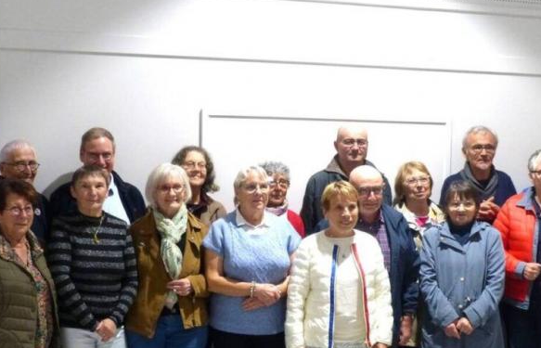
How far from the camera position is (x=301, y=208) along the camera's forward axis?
13.4 ft

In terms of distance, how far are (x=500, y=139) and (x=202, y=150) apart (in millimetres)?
2138

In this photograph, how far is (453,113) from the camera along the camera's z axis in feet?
14.1

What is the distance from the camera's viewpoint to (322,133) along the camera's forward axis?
4.09 meters

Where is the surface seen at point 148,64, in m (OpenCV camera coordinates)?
(-0.72, -0.65, 3.82)

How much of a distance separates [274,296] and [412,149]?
1.77 meters

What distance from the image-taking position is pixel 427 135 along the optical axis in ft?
14.0

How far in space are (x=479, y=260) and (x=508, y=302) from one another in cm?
49

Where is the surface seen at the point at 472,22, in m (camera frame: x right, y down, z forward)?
(1.34, -1.00, 4.34)

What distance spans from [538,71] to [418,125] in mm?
965

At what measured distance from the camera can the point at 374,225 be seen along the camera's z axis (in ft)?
10.5

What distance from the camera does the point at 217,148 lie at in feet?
12.9

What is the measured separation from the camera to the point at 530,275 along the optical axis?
10.9 ft

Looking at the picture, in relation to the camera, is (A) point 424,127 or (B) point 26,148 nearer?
(B) point 26,148

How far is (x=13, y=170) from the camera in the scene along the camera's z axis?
3.14 m

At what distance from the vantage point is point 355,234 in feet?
9.93

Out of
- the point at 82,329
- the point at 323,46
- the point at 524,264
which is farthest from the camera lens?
the point at 323,46

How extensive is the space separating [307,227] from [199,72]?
1149mm

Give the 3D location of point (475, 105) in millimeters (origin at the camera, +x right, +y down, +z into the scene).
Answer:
(1361, -456, 4342)

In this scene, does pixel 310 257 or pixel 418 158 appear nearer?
pixel 310 257

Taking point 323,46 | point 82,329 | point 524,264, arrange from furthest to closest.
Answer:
point 323,46 → point 524,264 → point 82,329

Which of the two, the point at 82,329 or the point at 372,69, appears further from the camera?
the point at 372,69

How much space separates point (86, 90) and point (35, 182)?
61 centimetres
